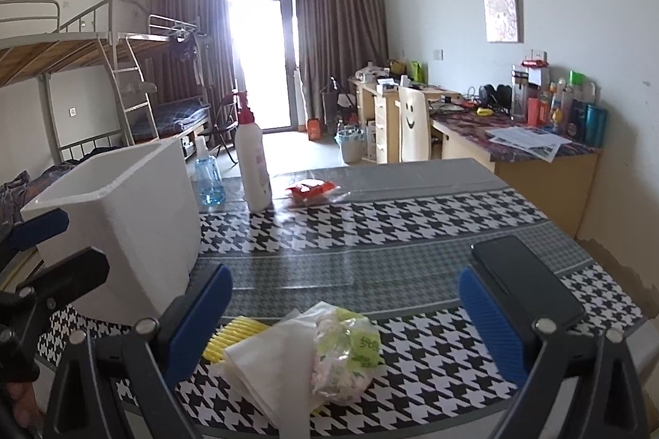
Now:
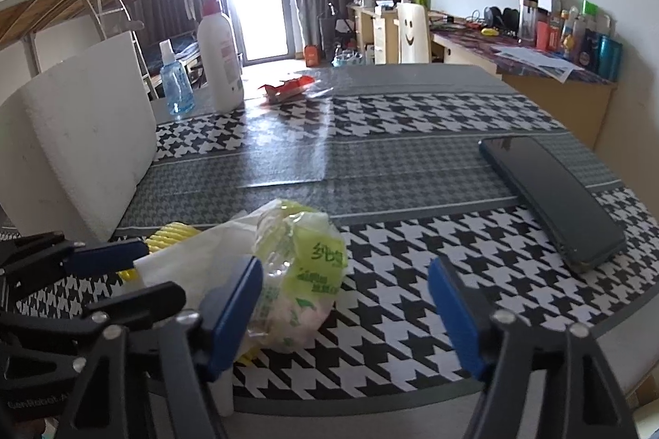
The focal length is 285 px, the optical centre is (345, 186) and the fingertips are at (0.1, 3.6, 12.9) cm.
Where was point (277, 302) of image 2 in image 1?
[343, 375]
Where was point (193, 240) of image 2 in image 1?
[266, 333]
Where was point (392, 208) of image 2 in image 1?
[406, 305]
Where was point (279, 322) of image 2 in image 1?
[345, 386]
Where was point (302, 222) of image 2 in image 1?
[355, 326]
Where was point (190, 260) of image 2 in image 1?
[268, 348]
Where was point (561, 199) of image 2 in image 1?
[533, 290]
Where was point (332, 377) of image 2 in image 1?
[374, 418]
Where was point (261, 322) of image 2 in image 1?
[333, 387]
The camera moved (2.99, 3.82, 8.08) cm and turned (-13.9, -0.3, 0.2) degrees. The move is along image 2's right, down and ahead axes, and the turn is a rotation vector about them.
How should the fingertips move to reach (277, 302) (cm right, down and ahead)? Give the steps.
In image 1: (343, 375)
Lens distortion: noticeable, but triangulation still works here
Corrected for the turn = (343, 375) rotated by (13.9, 0.3, -0.2) degrees = (345, 288)
Disparity in x = 345 - 277 = 68 px
Pixels from centre = 345 - 345 = 0 px
Depth = (focal length * move right - pixels from centre * move ahead) / disparity = (285 * 2.99 - 0 * 8.08) / 68 = (852.15 - 0) / 68 = 852.15 / 68 = 12.5 cm
Right of the camera ≈ -3.2 cm
Down from the camera ≈ 5.5 cm
Offset = (right, down, depth) - fingertips = (-3.2, 5.5, 12.5) - (0.1, 3.6, 12.9) = (-3.3, 1.9, -0.4) cm
Between the fingers? maybe
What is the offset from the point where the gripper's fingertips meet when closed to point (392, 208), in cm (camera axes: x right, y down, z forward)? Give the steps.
In image 1: (406, 305)
Lens distortion: too large to triangulate
Estimated depth ≈ 20.8 cm
Right of the camera = (x - centre x) * depth / focal length = (392 - 345) * 20.8 / 285 = 3.4 cm
Down from the camera = (y - centre y) * depth / focal length = (208 - 186) * 20.8 / 285 = 1.6 cm
Offset = (right, down, depth) - fingertips = (3.4, 1.6, 20.8) - (0.1, 3.6, 12.9) = (3.3, -2.0, 7.9) cm
Between the fingers? no
